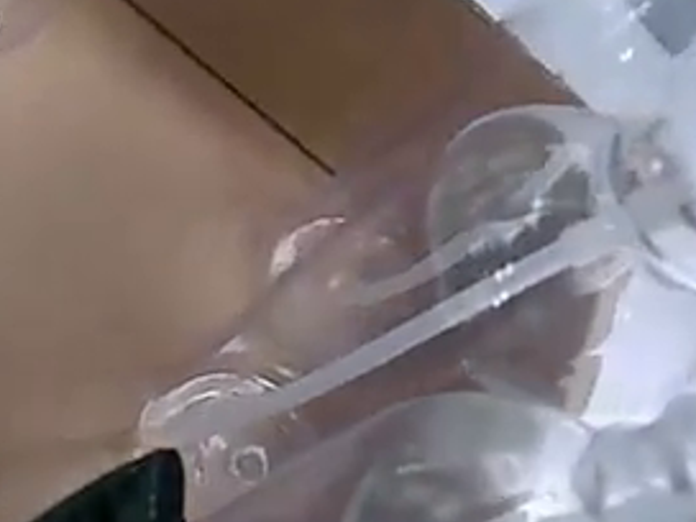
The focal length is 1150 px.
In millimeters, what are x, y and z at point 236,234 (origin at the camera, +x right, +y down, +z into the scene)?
(-24, -6, 249)

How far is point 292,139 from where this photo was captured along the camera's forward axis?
269 millimetres

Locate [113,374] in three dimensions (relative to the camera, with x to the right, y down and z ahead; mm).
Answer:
(-45, 22, 217)

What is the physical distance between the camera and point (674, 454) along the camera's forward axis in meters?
0.10

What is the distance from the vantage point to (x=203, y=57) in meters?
0.26

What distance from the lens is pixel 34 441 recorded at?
20.3 cm

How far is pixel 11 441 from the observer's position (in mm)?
201

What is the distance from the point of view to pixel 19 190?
0.23 metres

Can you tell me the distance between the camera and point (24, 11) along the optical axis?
0.796ft

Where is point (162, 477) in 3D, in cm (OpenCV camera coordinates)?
(-2.1, 2.4, 12.5)

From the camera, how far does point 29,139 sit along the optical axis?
0.764 feet

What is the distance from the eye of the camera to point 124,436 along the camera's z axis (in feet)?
0.70
